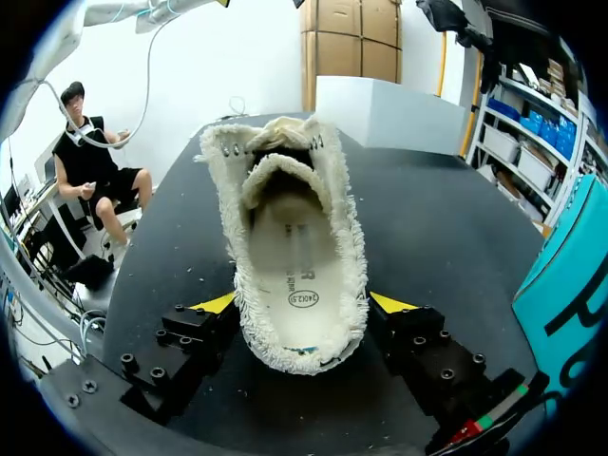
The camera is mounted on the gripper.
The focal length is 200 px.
Taking depth into account, what's the distance between the point at column 194, row 118 and the tiny unreadable stamp at column 304, row 297? (in cm) Format: JSON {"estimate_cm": 164.5}
Say which is more distant from the camera: the tiny unreadable stamp at column 304, row 297 or the point at column 194, row 118. Format: JSON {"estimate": "point at column 194, row 118"}
How far does the camera sit from the point at column 293, row 370? (in cm) Format: JSON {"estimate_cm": 7.1}
Depth order question: does the point at column 332, row 275 come after the point at column 259, row 305 going away from the camera? Format: JSON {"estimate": true}
The point at column 259, row 305 from the point at column 379, row 177, distance? (in cm) Format: JSON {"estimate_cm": 25.2}
Guess how far the point at column 379, row 177 is from the lens. (in cm) Format: JSON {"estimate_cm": 27.3}
depth check: the point at column 370, row 175 beyond the point at column 301, row 134? Format: JSON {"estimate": true}
